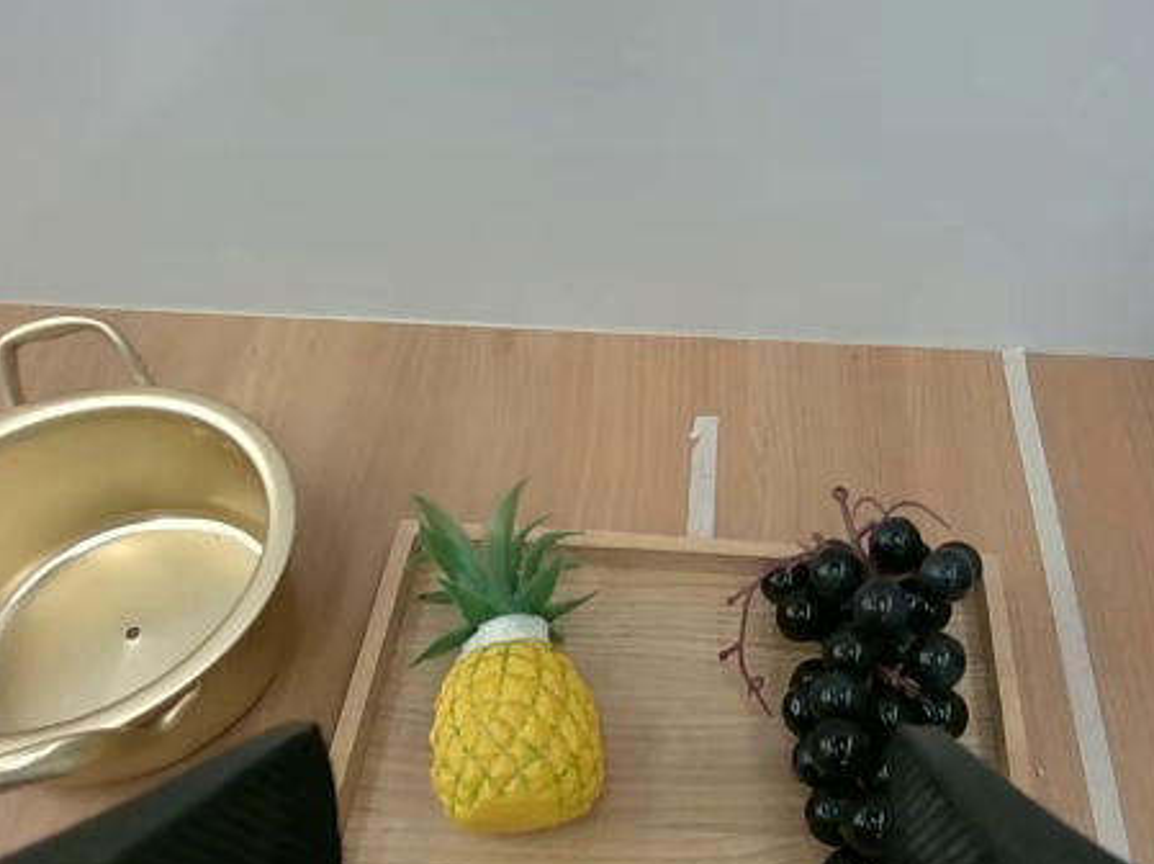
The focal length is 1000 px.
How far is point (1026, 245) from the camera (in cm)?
48.5
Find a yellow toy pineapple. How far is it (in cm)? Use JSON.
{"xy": [515, 731], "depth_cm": 32.9}
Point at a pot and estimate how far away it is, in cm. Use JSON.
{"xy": [91, 541], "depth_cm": 42.7}
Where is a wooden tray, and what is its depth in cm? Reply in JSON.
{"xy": [692, 847], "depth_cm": 36.5}
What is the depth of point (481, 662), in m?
0.351
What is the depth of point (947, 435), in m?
0.500
